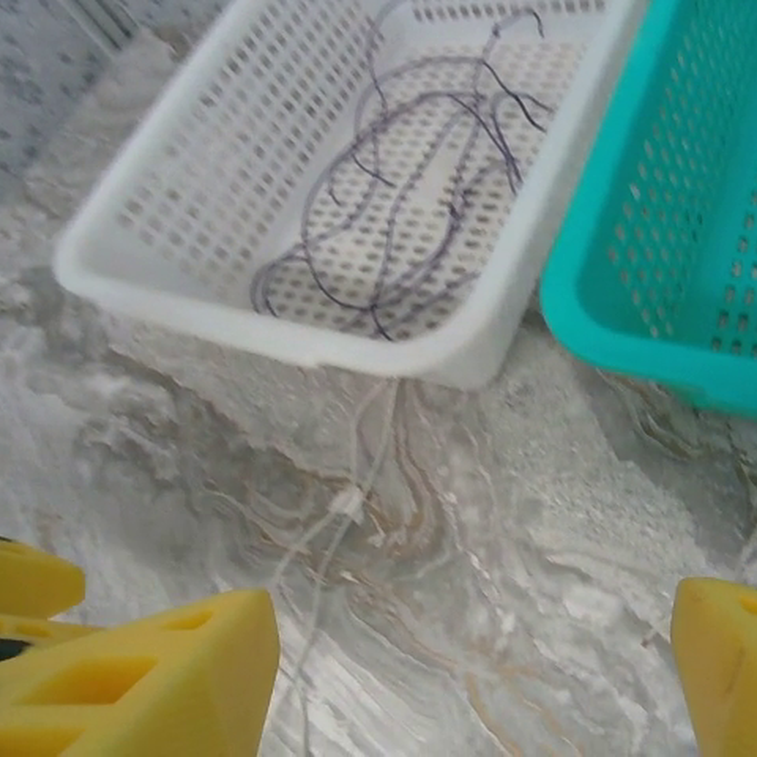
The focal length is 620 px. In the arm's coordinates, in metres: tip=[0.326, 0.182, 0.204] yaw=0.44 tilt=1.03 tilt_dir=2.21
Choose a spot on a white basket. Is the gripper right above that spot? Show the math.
White basket: pixel (149, 237)
Where the gripper would land: (623, 699)
Error right in the image: about -0.225 m
Error up in the image: about 0.243 m
Image right, in the arm's axes = (cos(yaw), sin(yaw)) = (cos(0.44), sin(0.44)) = (0.905, 0.426)
Image up, in the arm's axes = (-sin(yaw), cos(yaw)) = (-0.426, 0.905)
Move = error right * image right + error up * image up = -0.225 * (0.905, 0.426) + 0.243 * (-0.426, 0.905) = (-0.307, 0.124) m
Goal = tip + move = (0.326, 0.182) + (-0.307, 0.124) = (0.019, 0.306) m
Distance to move = sqrt((-0.307)^2 + 0.124^2) = 0.331 m
Lined up (within 0.02 m)? 0.331 >= 0.02, so no
